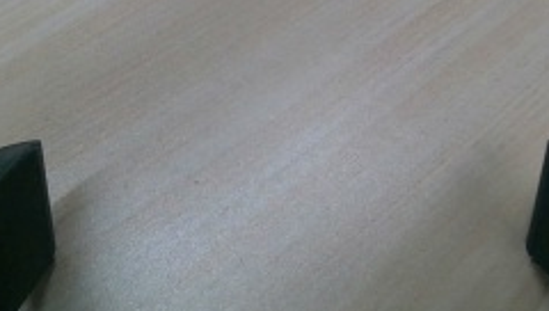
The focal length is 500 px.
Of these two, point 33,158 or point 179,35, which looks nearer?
point 33,158

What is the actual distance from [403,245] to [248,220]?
3.3 centimetres

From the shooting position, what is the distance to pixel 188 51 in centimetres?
12.0

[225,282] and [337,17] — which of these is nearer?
[225,282]

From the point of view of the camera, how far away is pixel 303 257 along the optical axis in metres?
0.103

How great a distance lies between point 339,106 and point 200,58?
36 millimetres

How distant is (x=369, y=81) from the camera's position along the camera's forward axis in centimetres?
12.0

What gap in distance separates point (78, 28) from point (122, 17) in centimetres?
1.1

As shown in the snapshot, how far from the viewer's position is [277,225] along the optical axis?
10.5 cm

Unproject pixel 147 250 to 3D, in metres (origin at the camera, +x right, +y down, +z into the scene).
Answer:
(-0.026, 0.019, 0.102)

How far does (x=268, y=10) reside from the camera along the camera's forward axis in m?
0.126

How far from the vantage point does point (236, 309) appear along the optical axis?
99 millimetres

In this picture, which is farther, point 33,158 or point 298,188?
point 298,188

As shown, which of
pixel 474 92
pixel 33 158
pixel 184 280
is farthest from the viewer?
pixel 474 92

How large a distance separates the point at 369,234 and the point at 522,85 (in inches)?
2.14

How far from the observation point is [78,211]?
0.104m

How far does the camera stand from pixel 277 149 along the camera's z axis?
0.112 meters

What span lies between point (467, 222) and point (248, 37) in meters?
0.066

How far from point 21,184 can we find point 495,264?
0.091 m

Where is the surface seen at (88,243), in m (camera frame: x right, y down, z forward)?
(-0.039, 0.018, 0.101)

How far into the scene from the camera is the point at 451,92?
0.120 m

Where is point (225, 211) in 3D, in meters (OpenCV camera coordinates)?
(-0.011, 0.012, 0.106)

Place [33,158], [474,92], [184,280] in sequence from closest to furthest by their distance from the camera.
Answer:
[33,158], [184,280], [474,92]
